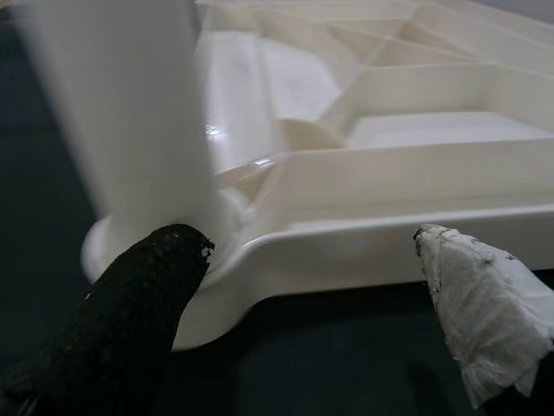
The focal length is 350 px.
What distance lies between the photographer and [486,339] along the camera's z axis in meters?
0.07

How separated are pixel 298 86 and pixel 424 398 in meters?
0.26

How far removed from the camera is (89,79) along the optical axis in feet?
0.24

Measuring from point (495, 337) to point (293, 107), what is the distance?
234 millimetres

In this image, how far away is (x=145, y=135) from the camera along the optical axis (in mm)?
85

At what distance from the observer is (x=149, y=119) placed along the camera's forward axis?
82 mm

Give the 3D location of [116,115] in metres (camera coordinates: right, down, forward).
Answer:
(-0.036, -0.021, 0.080)

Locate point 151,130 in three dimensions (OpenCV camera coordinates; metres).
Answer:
(-0.030, -0.019, 0.085)

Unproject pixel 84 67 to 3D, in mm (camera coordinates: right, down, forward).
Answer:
(-40, -30, 73)

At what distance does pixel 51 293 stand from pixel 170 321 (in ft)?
0.33

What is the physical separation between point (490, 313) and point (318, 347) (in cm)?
7.6

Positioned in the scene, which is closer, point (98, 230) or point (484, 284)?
point (484, 284)

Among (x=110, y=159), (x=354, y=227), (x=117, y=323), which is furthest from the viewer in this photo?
(x=354, y=227)

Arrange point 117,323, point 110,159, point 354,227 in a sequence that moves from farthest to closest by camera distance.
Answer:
point 354,227 > point 110,159 > point 117,323

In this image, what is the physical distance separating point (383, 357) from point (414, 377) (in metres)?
0.01

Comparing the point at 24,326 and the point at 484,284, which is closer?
the point at 484,284

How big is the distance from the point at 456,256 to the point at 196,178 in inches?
2.78

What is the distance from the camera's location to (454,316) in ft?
0.26

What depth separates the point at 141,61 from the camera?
7.4 cm

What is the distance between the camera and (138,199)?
98 millimetres

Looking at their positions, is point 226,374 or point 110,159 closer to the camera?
point 110,159

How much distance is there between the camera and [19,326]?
13.5cm

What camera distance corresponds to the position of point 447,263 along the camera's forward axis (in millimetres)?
85
